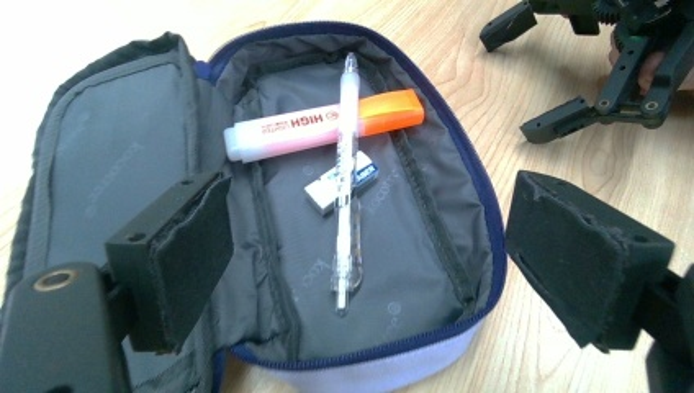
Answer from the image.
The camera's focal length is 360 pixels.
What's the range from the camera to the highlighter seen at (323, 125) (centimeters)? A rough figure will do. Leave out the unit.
21

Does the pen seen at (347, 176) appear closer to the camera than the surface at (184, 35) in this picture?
yes

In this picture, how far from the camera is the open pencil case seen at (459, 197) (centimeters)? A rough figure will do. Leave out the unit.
21

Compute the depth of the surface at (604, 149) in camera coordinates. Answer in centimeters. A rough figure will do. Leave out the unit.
26

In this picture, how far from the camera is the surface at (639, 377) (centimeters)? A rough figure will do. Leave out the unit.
19

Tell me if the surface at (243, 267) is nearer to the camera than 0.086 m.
no

